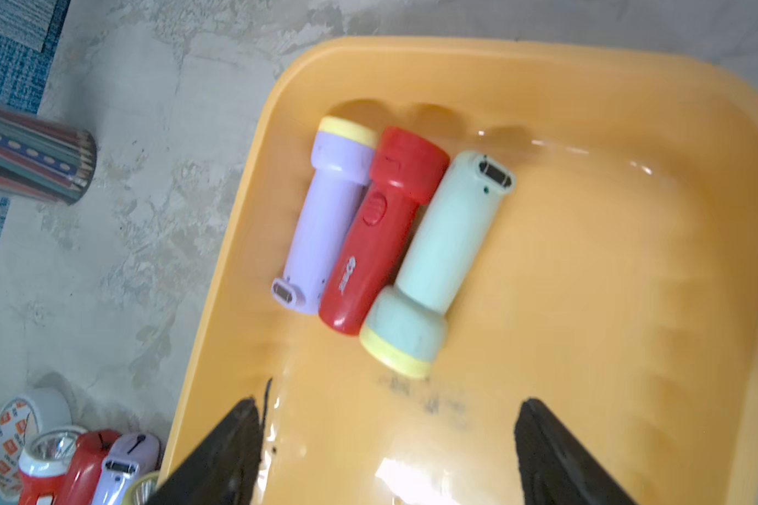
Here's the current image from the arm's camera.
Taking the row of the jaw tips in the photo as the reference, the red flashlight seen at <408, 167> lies above it.
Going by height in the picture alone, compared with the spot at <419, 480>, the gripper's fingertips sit higher.
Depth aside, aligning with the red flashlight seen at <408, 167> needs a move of 10 millimeters to the right and 15 millimeters up.
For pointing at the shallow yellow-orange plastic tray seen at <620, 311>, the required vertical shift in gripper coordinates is down.
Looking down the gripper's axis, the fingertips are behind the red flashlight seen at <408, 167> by 144 millimeters.
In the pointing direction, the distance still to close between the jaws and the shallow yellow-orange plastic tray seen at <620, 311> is 97 millimeters.
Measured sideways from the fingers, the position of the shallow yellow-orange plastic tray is 125 millimeters to the right.
